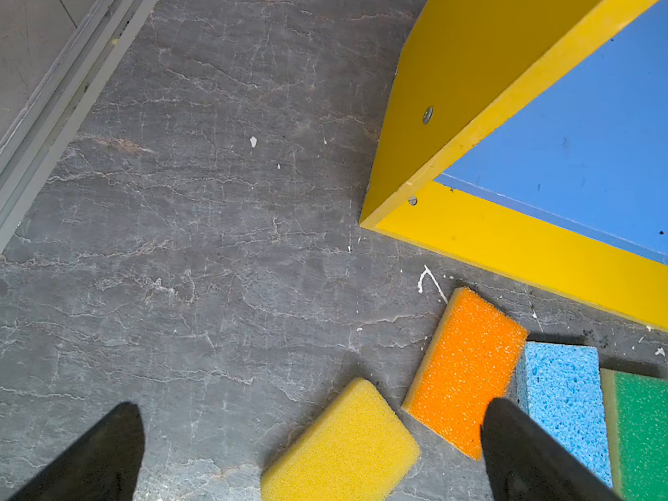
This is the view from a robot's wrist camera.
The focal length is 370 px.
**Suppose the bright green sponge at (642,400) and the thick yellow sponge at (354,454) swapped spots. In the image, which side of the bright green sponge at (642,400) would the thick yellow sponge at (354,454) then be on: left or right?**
right

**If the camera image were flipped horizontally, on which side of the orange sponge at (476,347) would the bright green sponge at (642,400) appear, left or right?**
left

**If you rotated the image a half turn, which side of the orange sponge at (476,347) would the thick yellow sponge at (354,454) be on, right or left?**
right

